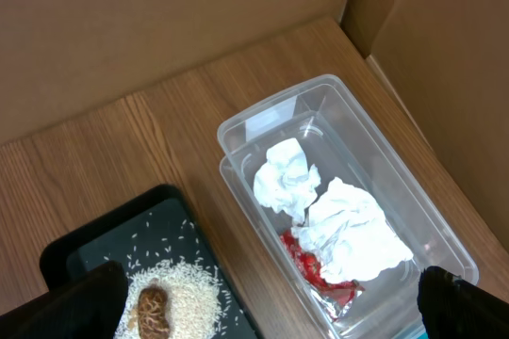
required lateral move for the black tray at (95,246): left
left or right from the gripper to the red wrapper at (307,264): right
approach-axis distance from the jaw tips to the red wrapper at (307,264) (cm): 24.0
the black tray at (95,246) distance from viewpoint (cm): 40.7
